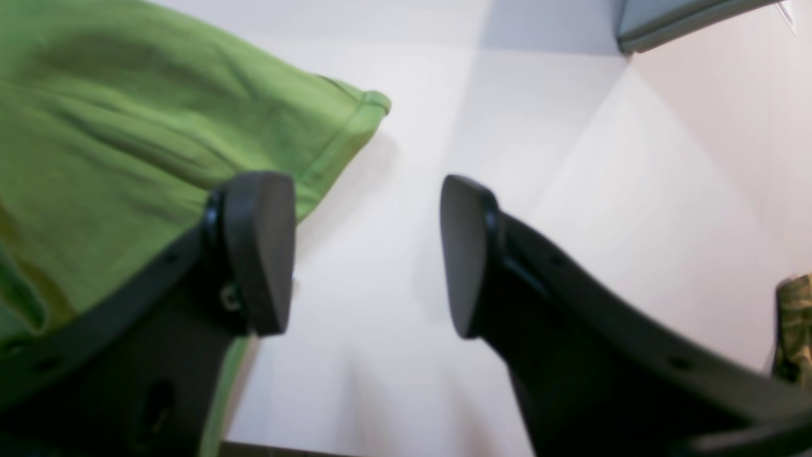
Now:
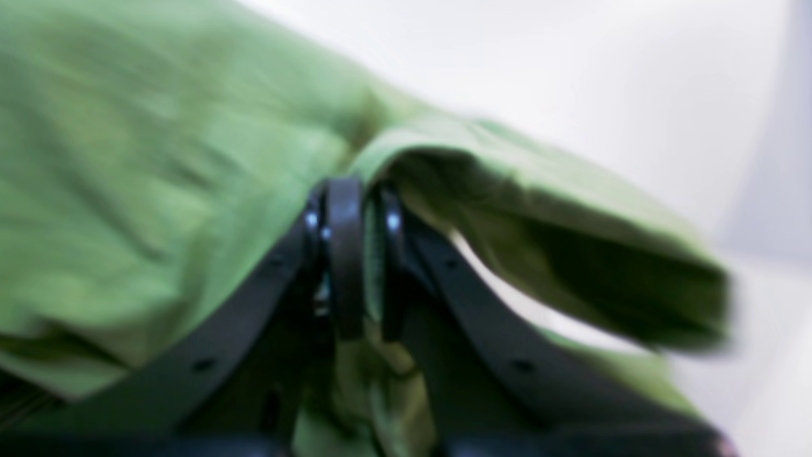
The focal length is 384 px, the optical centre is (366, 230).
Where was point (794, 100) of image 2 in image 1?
out of view
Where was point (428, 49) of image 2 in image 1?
out of view
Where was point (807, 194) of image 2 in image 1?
[583, 4]
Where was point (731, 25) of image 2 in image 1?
out of view
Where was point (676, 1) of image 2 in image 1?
out of view
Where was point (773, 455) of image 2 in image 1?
[588, 255]
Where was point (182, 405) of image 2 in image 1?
on the gripper
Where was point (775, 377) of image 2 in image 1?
[578, 182]
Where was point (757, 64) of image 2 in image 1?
out of view
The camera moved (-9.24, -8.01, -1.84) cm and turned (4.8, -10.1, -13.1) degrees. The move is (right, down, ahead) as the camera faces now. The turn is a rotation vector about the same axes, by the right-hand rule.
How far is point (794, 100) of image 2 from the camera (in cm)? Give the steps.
Match in image 1: out of view, so can't triangulate
Estimated depth ≈ 30.5 cm
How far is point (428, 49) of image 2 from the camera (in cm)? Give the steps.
Match in image 1: out of view, so can't triangulate
Estimated depth ≈ 21.4 cm
